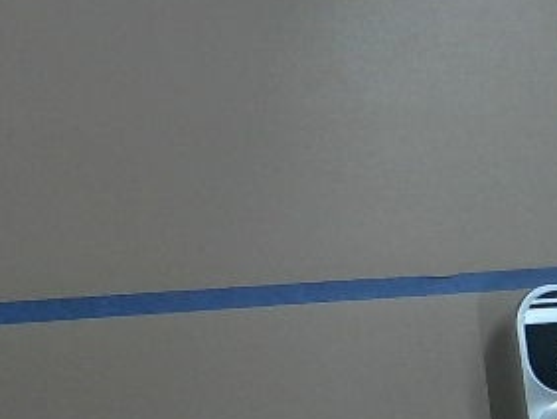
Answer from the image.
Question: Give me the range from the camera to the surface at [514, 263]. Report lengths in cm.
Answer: 45.8 cm

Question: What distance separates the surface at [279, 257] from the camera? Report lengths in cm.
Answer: 43.4 cm

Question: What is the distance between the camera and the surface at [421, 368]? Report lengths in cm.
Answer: 43.5 cm

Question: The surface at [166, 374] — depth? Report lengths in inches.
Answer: 16.1 in

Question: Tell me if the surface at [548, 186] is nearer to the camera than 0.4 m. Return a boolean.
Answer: false

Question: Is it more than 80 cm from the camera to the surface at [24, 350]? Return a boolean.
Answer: false

